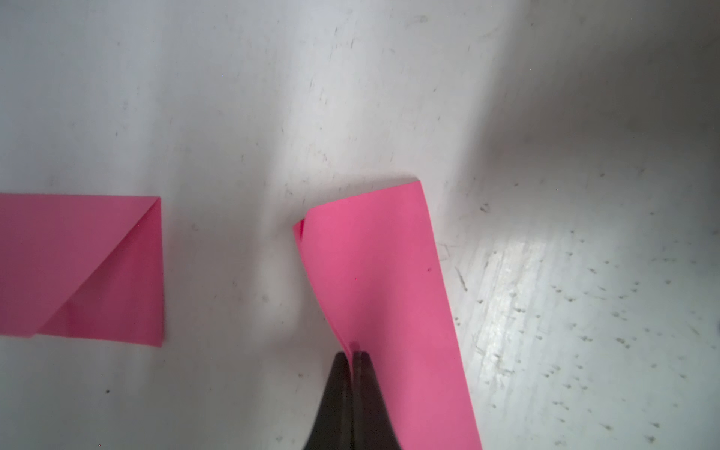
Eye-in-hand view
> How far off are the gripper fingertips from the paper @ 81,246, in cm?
15.8 centimeters
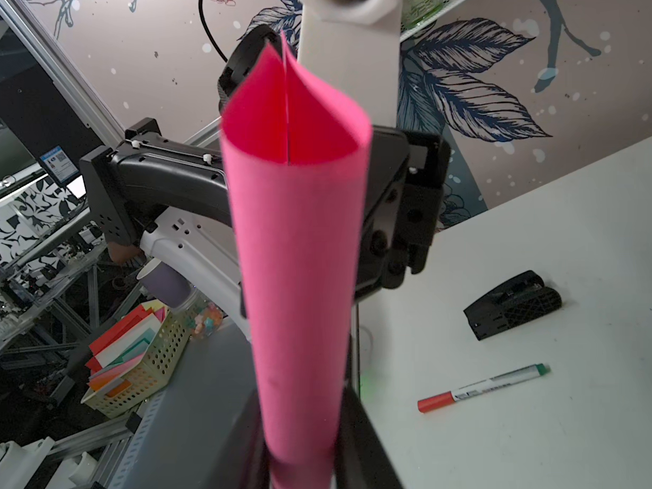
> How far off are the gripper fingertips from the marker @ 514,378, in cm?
39.7 centimeters
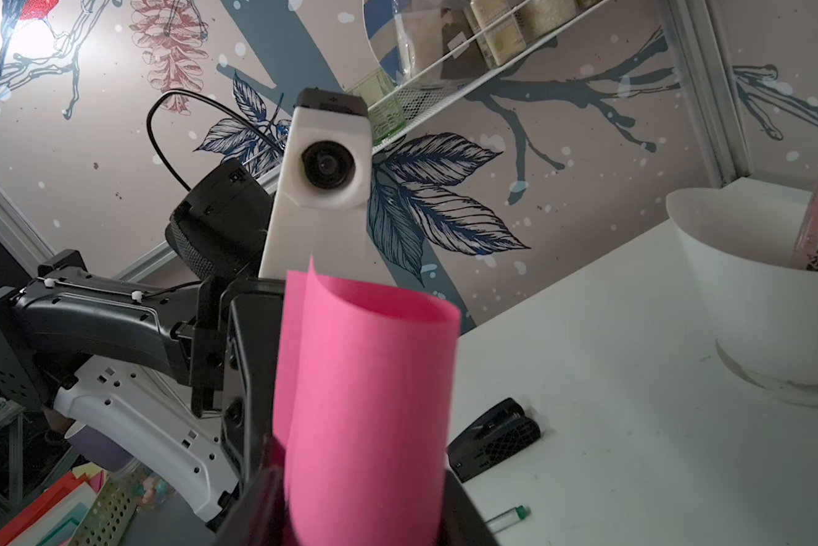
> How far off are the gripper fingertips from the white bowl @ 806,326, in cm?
39.7 centimeters
